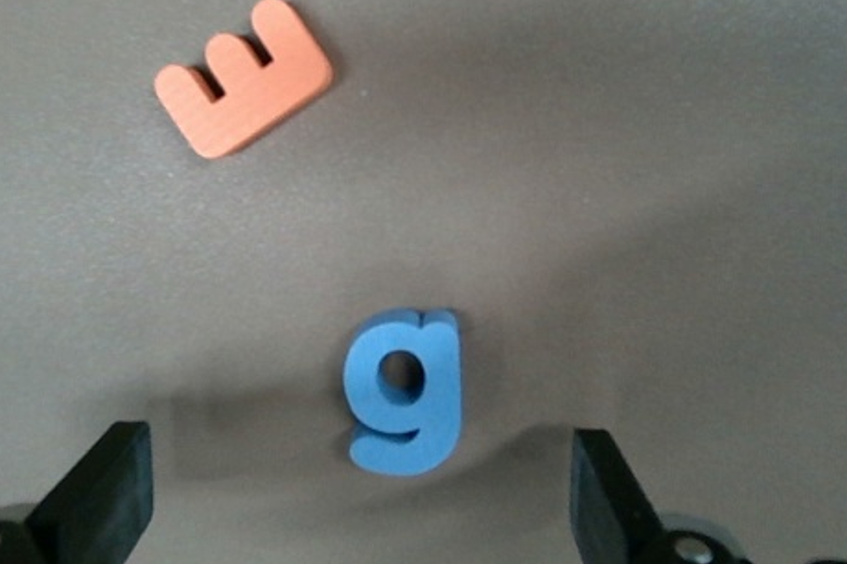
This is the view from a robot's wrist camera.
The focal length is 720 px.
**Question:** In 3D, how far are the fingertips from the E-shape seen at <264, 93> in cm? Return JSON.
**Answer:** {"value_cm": 9}

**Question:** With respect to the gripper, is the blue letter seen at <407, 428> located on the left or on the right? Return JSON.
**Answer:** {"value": "right"}

